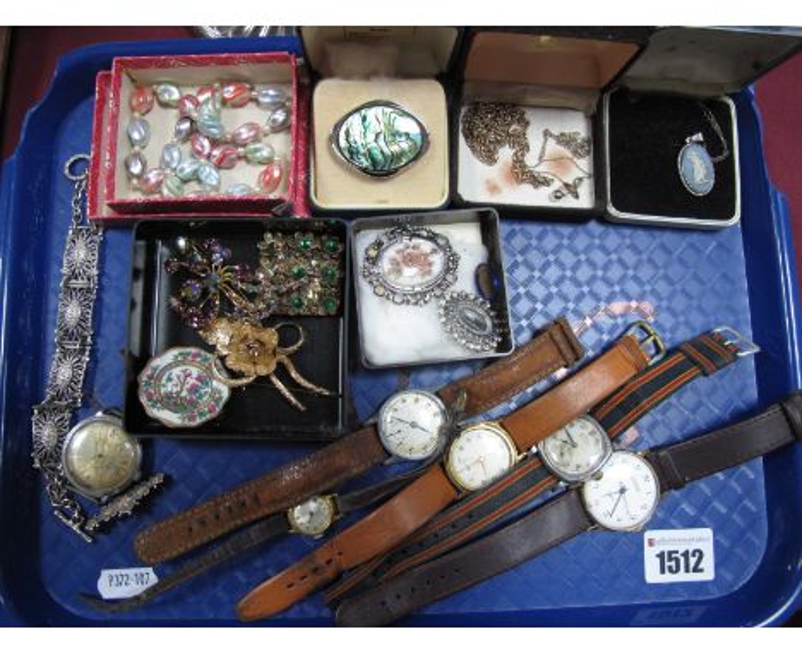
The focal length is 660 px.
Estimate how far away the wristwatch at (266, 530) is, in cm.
30.7
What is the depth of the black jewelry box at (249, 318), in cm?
32.2
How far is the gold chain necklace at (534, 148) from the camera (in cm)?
34.9
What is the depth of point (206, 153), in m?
0.331
